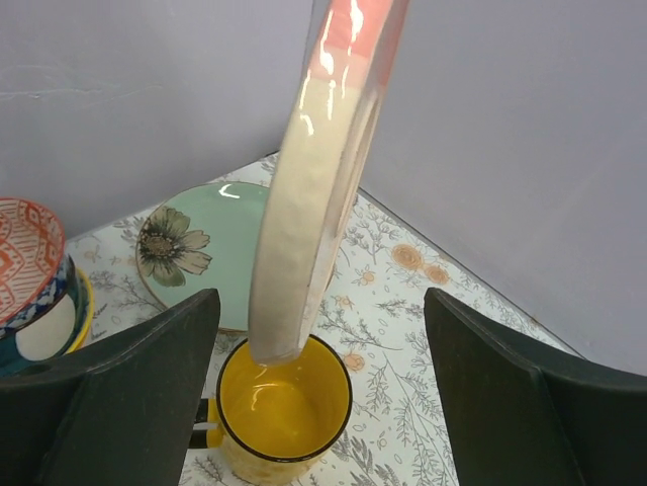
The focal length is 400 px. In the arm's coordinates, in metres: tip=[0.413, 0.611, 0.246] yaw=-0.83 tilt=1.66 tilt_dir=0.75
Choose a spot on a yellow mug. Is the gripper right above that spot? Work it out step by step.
Yellow mug: at (279, 415)
Spot straight below the gripper: (266, 469)
Error right in the picture ≈ 0.006 m
Error up in the picture ≈ 0.038 m
Picture right, in the arm's axes = (cos(yaw), sin(yaw)) = (cos(-0.83), sin(-0.83)) = (0.675, -0.738)
Picture up, in the arm's axes = (-sin(yaw), cos(yaw)) = (0.738, 0.675)
Move = error right * picture right + error up * picture up = 0.006 * (0.675, -0.738) + 0.038 * (0.738, 0.675) = (0.032, 0.021) m
New position = tip + move = (0.413, 0.611) + (0.032, 0.021) = (0.445, 0.632) m
Distance to move = sqrt(0.032^2 + 0.021^2) = 0.038 m
Lined up (within 0.02 m)? 0.038 >= 0.02, so no
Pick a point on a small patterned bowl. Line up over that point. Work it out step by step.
Small patterned bowl: at (32, 238)
Spot straight below the gripper: (266, 469)
Error right in the picture ≈ -0.185 m
Error up in the picture ≈ 0.108 m
Picture right, in the arm's axes = (cos(yaw), sin(yaw)) = (cos(-0.83), sin(-0.83)) = (0.675, -0.738)
Picture up, in the arm's axes = (-sin(yaw), cos(yaw)) = (0.738, 0.675)
Move = error right * picture right + error up * picture up = -0.185 * (0.675, -0.738) + 0.108 * (0.738, 0.675) = (-0.045, 0.209) m
New position = tip + move = (0.413, 0.611) + (-0.045, 0.209) = (0.368, 0.820) m
Distance to move = sqrt((-0.045)^2 + 0.209^2) = 0.214 m
Lined up before the move (within 0.02 m)? 0.214 >= 0.02, so no
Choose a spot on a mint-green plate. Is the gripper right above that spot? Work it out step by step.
Mint-green plate: at (196, 242)
Spot straight below the gripper: (266, 469)
Error right in the picture ≈ -0.096 m
Error up in the picture ≈ 0.207 m
Picture right, in the arm's axes = (cos(yaw), sin(yaw)) = (cos(-0.83), sin(-0.83)) = (0.675, -0.738)
Picture up, in the arm's axes = (-sin(yaw), cos(yaw)) = (0.738, 0.675)
Move = error right * picture right + error up * picture up = -0.096 * (0.675, -0.738) + 0.207 * (0.738, 0.675) = (0.088, 0.211) m
New position = tip + move = (0.413, 0.611) + (0.088, 0.211) = (0.501, 0.822) m
Distance to move = sqrt(0.088^2 + 0.211^2) = 0.229 m
Lined up (within 0.02 m)? 0.229 >= 0.02, so no
